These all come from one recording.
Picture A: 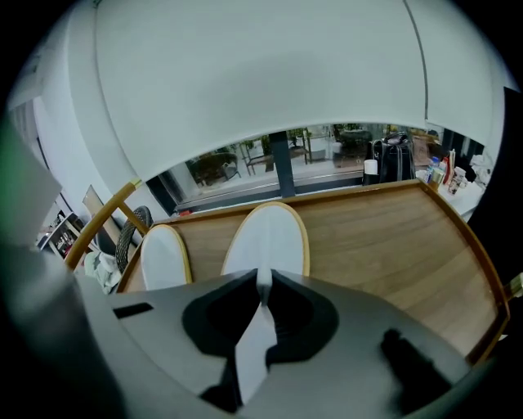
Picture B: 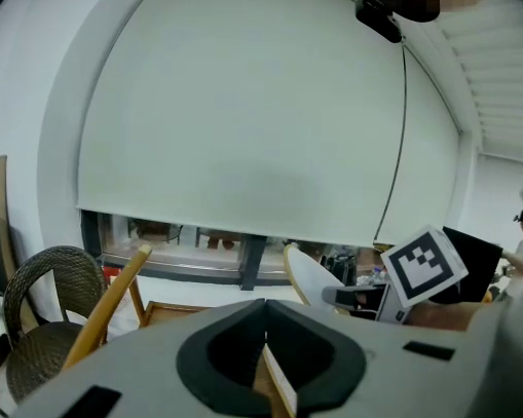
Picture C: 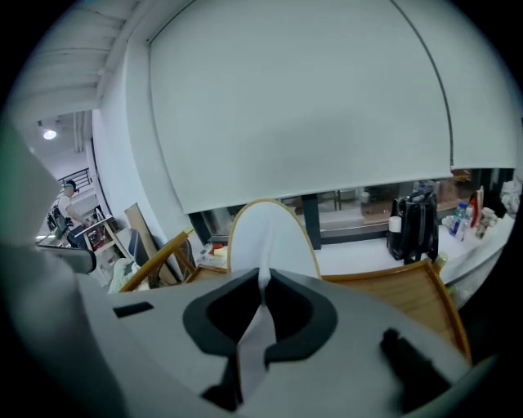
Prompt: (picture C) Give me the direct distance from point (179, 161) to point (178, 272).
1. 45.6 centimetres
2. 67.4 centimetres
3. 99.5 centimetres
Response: 3

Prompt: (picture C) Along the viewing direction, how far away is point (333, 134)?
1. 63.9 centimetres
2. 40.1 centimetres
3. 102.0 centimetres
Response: 2

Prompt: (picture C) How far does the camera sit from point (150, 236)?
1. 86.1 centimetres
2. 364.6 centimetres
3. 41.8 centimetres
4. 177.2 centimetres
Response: 1

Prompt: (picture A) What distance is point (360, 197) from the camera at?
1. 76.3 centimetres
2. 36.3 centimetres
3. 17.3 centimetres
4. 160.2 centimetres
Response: 3

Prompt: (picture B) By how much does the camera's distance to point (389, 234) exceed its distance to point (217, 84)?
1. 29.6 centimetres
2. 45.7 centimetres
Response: 2

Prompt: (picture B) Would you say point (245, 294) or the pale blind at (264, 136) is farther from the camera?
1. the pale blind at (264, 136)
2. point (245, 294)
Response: 2

